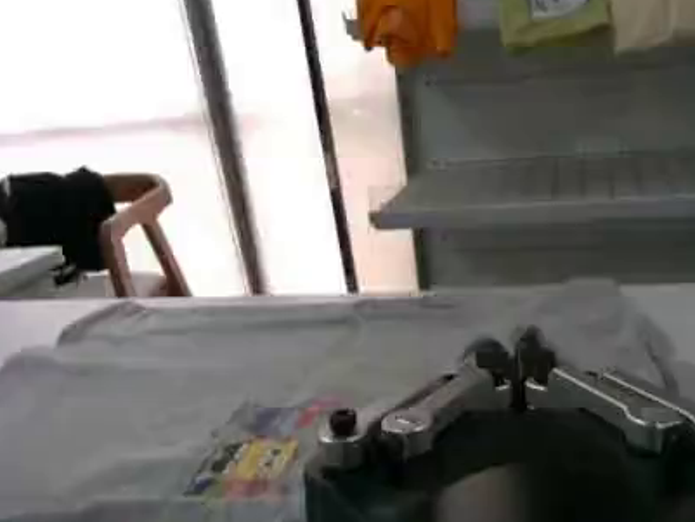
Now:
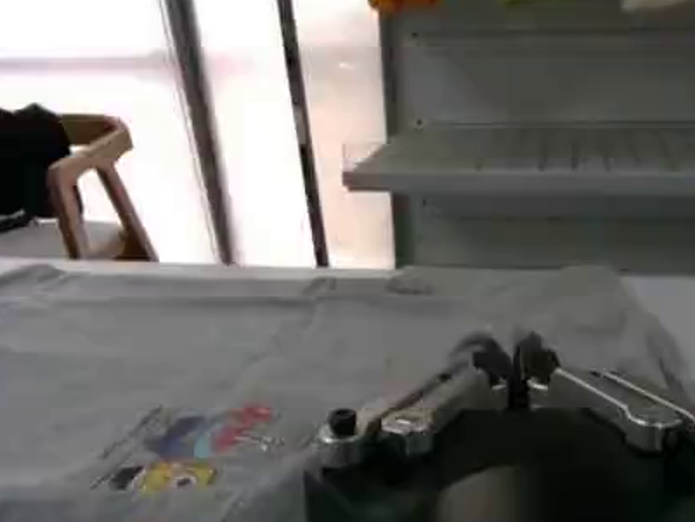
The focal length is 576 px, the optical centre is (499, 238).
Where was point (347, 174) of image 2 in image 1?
[373, 214]
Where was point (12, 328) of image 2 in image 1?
[113, 353]
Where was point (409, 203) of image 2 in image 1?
[430, 237]
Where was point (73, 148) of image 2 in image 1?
[118, 205]
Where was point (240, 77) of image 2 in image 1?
[268, 130]
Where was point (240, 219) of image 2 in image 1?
[271, 263]
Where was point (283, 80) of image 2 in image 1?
[313, 133]
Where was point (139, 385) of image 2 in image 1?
[225, 390]
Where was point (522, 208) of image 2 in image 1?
[537, 238]
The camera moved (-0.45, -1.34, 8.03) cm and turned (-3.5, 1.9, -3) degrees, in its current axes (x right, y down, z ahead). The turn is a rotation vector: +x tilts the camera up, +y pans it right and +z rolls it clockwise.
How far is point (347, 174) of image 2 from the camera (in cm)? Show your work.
In image 1: (373, 214)
Lens distortion: small
With the camera's turn undone = (373, 214) rotated by (3.5, -1.9, 3) degrees = (355, 171)
Shift in x = 355 - 347 = 8 px, too small to triangulate
Estimated depth ~ 105.6 cm
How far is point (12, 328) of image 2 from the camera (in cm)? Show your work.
In image 1: (113, 353)
Lens distortion: small
With the camera's turn undone = (113, 353) rotated by (3.5, -1.9, 3) degrees = (84, 298)
Shift in x = 84 - 12 = 72 px
Pixels from centre = 84 - 499 = -415 px
Depth = (focal length * move right - pixels from centre * move ahead) / shift = (576 * (-0.45) - (-415) * 8.03) / 72 = (-259.2 - (-3332.45)) / 72 = 3073.25 / 72 = 42.7 cm
